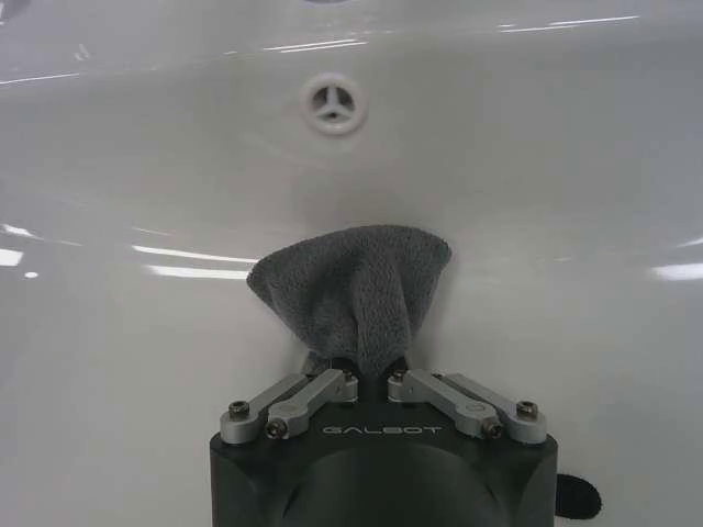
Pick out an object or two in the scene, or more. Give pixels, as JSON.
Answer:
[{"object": "dark grey towel", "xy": [357, 280]}]

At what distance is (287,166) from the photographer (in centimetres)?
21.0

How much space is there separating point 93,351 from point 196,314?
0.206 ft

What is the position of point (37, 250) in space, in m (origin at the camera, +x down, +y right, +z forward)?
(-0.009, -0.175, 0.242)

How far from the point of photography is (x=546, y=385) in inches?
7.90

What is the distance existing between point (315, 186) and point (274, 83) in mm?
51

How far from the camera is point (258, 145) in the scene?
20.6 centimetres

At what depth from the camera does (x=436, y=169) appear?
197 millimetres

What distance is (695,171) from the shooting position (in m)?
0.180

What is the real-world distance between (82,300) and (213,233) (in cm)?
9.0

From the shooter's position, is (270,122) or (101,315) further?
(101,315)

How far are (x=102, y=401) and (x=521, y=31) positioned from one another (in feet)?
0.891

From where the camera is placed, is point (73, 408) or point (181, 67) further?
point (73, 408)

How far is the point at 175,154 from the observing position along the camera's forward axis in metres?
0.216

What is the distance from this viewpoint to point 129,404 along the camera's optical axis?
23.3cm

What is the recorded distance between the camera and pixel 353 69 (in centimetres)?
17.9

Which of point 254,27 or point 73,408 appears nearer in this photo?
point 254,27

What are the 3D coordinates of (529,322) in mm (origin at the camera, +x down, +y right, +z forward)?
(27, 91, 208)
